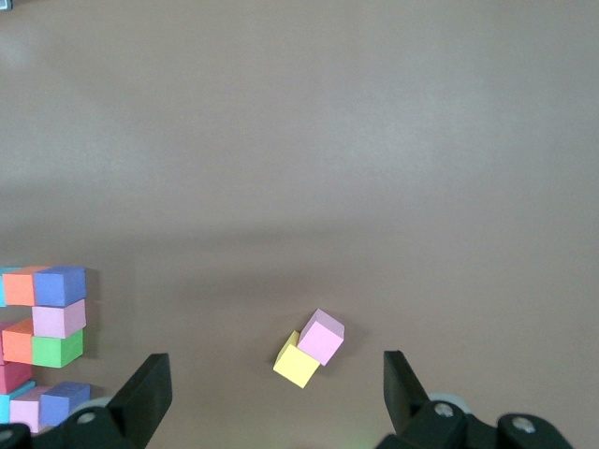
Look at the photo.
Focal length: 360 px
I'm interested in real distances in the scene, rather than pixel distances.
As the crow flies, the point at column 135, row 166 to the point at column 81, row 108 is 6 in.
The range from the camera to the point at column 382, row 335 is 26 in.
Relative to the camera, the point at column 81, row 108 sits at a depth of 26 in.
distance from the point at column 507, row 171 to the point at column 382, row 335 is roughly 14 in
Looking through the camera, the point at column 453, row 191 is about 24 in away.
